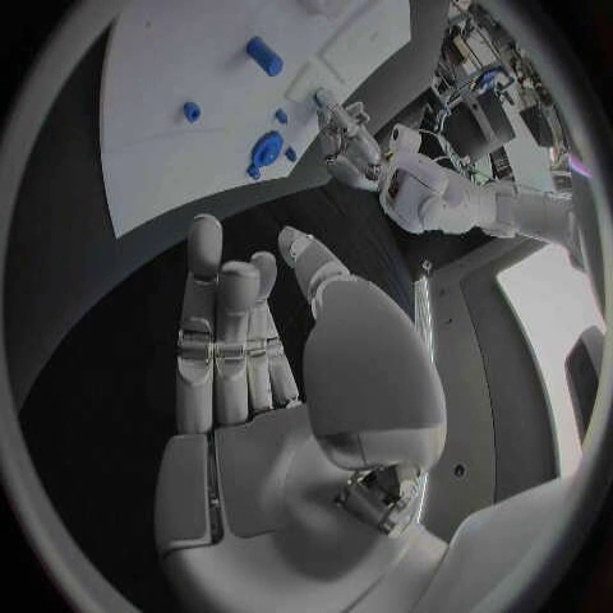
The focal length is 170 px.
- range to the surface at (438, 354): 4.6 ft
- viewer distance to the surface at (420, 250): 6.9 ft
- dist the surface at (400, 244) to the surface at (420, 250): 1.1 ft
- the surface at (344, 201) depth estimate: 4.9 ft
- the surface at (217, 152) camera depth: 0.6 ft
